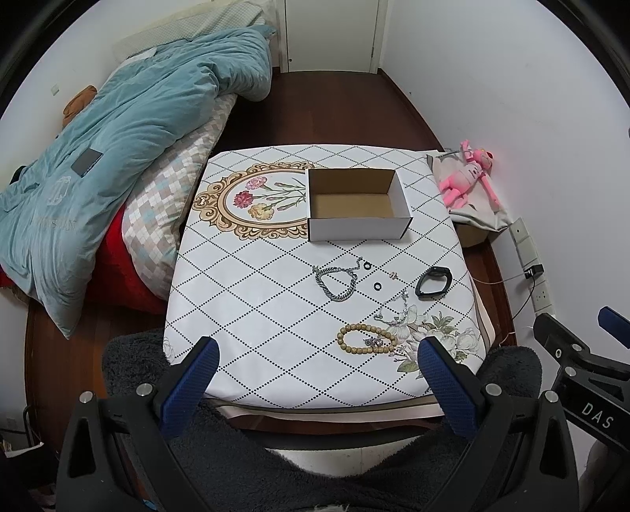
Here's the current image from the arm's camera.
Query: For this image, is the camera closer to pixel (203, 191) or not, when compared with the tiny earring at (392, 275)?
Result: Nope.
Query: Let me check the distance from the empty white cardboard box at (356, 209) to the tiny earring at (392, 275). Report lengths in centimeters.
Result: 15.2 centimeters.
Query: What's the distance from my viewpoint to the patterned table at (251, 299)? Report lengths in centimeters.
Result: 39.2 centimeters.
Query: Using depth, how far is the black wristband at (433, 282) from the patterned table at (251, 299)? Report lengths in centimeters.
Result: 32.5 centimeters.
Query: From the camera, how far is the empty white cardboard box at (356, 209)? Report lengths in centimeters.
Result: 47.0 centimeters.
